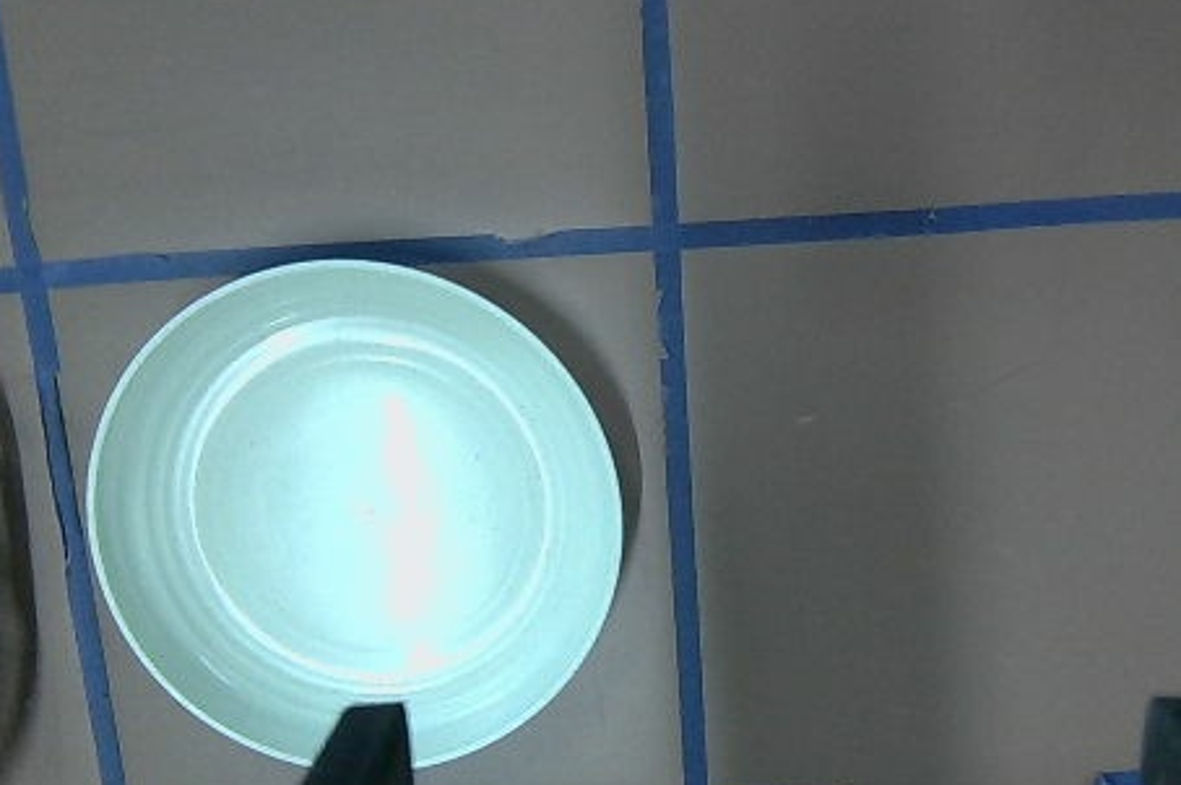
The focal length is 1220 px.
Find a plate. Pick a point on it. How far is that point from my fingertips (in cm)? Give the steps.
Where the fingertips would meet: pixel (774, 735), depth ≈ 15.9 cm
Plate: pixel (357, 489), depth ≈ 46.7 cm
Forward = object depth − fingertip depth = 46.7 − 15.9 = 30.8 cm
Right of the fingertips ≈ -13.8 cm
Down from the fingertips ≈ -1.9 cm
Distance = √(forward² + right² + down²) = √(30.8² + (-13.8)² + (-1.9)²) = 33.8 cm
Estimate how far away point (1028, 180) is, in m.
0.454
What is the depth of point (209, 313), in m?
0.441
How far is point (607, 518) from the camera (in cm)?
46.3
